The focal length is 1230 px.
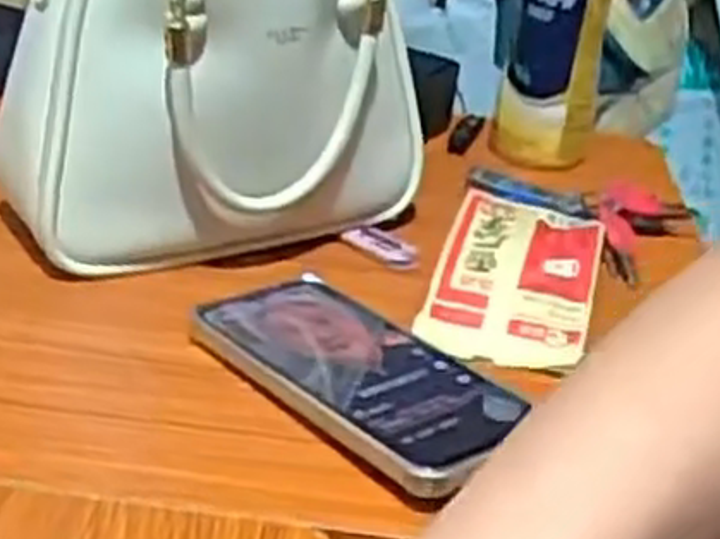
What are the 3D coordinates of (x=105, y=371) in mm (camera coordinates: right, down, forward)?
(-114, 46, 550)

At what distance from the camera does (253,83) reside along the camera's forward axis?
59.6 cm

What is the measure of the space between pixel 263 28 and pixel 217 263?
133 mm

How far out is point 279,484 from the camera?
491 millimetres

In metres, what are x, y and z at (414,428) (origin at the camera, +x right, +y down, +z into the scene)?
(0.022, 0.065, 0.508)

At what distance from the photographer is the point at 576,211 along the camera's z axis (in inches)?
28.98

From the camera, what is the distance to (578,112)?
0.81 metres

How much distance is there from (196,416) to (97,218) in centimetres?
13.4

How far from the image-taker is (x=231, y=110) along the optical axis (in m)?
0.60

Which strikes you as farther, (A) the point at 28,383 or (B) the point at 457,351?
(B) the point at 457,351

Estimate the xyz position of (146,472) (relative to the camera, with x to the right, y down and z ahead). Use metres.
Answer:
(-0.085, 0.081, 0.486)

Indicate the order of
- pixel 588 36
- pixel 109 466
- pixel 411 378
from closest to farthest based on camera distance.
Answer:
pixel 109 466 < pixel 411 378 < pixel 588 36

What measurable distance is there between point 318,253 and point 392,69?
106mm

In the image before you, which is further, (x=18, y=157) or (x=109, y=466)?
(x=18, y=157)

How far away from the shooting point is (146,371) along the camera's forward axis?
556mm

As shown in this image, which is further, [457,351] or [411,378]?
[457,351]

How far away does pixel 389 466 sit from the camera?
1.604ft

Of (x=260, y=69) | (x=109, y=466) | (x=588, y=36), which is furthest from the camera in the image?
(x=588, y=36)

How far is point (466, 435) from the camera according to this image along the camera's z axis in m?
0.50

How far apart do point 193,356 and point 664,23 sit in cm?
74.3

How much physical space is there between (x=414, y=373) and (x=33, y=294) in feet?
0.64

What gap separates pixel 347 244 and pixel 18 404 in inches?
8.94

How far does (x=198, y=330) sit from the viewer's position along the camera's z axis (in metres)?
0.57
